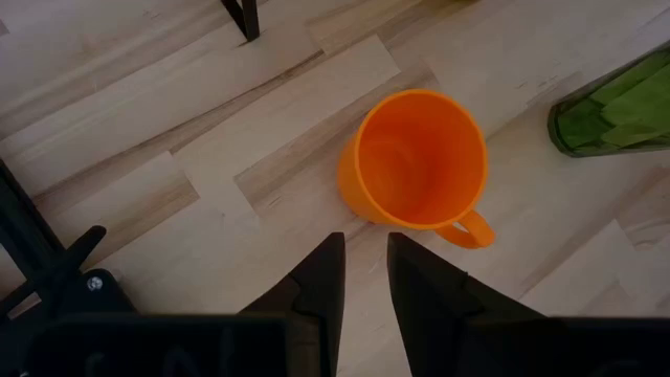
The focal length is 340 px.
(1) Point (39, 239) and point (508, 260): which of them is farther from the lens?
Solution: point (508, 260)
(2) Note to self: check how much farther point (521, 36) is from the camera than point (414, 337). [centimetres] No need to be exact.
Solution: 25 centimeters
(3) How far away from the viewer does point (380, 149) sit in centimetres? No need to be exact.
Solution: 29 centimeters
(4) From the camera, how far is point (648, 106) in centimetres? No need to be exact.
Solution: 23 centimeters
